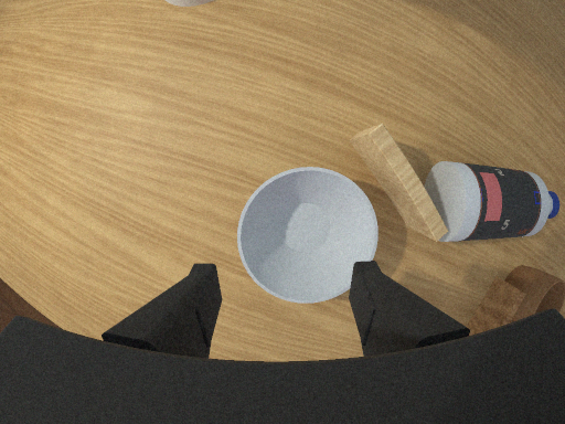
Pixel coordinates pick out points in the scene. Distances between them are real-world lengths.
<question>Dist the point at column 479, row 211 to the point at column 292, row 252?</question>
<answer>15 cm.</answer>
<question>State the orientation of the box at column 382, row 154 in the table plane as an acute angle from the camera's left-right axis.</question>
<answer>51 deg.</answer>
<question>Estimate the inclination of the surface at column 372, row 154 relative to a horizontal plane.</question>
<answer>90 deg.</answer>
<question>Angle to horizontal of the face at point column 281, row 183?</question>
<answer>56 deg.</answer>
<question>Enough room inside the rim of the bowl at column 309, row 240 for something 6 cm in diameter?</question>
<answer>Yes.</answer>
